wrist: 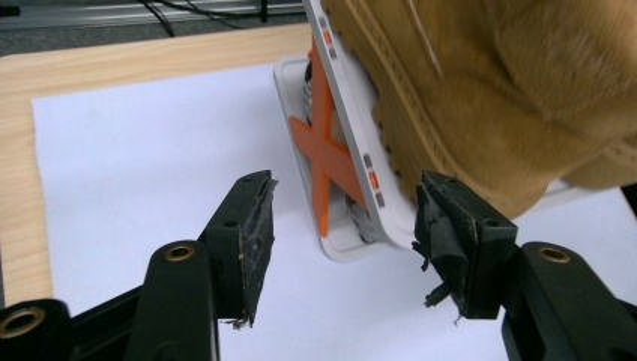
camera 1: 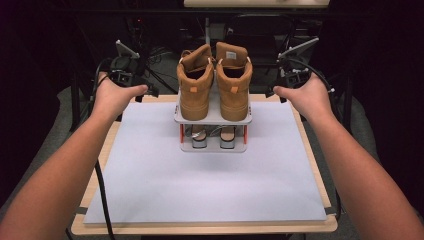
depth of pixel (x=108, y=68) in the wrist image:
39 cm.
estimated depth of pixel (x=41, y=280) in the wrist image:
32 cm.
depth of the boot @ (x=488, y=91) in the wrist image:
14 cm.
